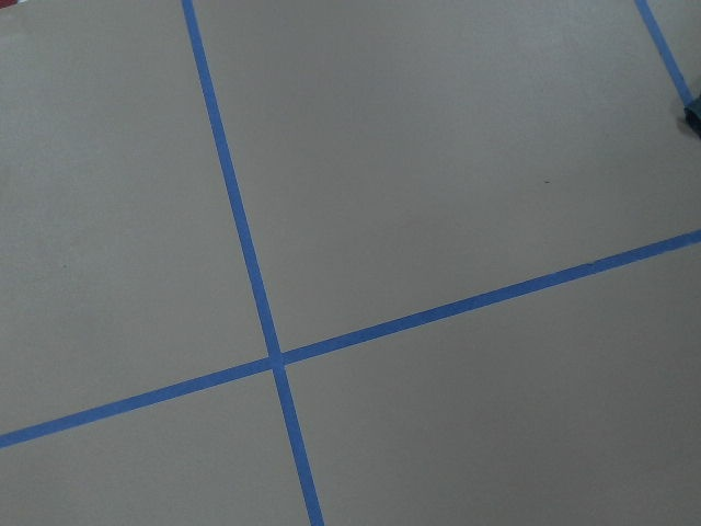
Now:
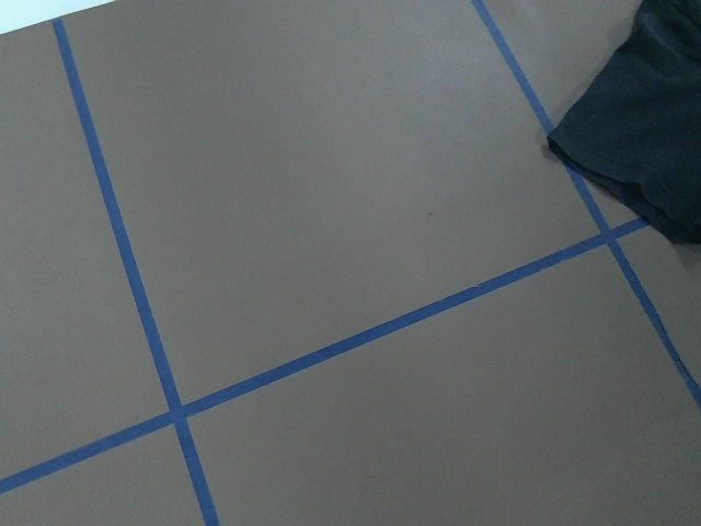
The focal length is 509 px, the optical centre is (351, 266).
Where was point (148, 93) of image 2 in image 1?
[264, 39]
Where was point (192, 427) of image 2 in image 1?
[289, 375]
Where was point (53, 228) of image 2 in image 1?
[167, 169]
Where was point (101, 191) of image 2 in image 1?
[214, 135]
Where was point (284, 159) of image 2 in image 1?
[396, 115]
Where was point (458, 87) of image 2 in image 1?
[588, 48]
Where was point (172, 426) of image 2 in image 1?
[270, 372]
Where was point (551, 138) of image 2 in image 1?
[690, 110]
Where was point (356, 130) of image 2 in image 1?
[474, 89]
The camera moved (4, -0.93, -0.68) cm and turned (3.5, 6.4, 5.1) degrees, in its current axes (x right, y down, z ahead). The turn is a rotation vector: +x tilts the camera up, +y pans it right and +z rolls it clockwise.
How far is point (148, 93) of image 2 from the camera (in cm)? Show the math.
Match in image 1: (264, 39)
Lens distortion: small
With the camera's turn undone = (264, 39) rotated by (-3.5, -6.4, -5.1) degrees = (188, 81)
Disparity in x = 188 - 148 = 40 px
Pixels from centre = 188 - 351 = -163 px
Depth = (focal length * move right - pixels from centre * move ahead) / disparity = (509 * 4 - (-163) * (-0.68)) / 40 = (2036 - 110.84) / 40 = 1925.16 / 40 = 48.1 cm
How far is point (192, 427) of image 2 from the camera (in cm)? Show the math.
Match in image 1: (289, 375)
Lens distortion: small
With the camera's turn undone = (289, 375) rotated by (-3.5, -6.4, -5.1) degrees = (241, 418)
Disparity in x = 241 - 192 = 49 px
Pixels from centre = 241 - 351 = -110 px
Depth = (focal length * move right - pixels from centre * move ahead) / disparity = (509 * 4 - (-110) * (-0.68)) / 49 = (2036 - 74.8) / 49 = 1961.2 / 49 = 40.0 cm
